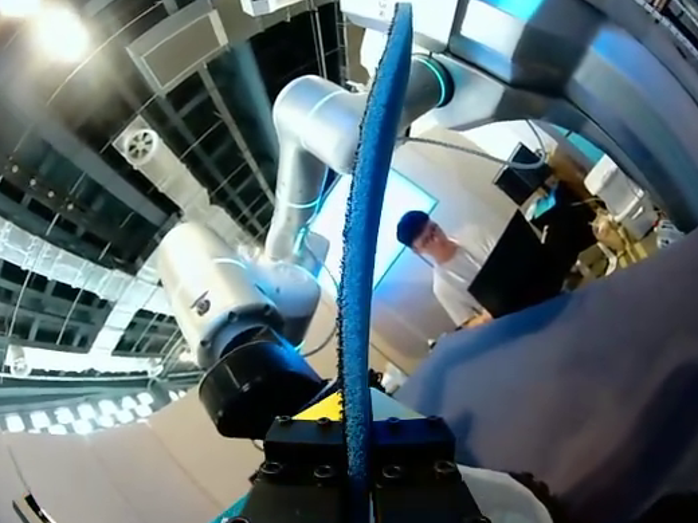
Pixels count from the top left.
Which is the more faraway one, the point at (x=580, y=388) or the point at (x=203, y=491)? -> The point at (x=203, y=491).
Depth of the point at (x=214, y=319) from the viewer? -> 0.7 feet.
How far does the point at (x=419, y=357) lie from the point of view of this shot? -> 6.8 feet.
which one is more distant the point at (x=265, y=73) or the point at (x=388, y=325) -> The point at (x=265, y=73).
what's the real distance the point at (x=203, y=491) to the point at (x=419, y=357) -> 7.1 feet.
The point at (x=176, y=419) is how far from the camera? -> 6.2 feet.
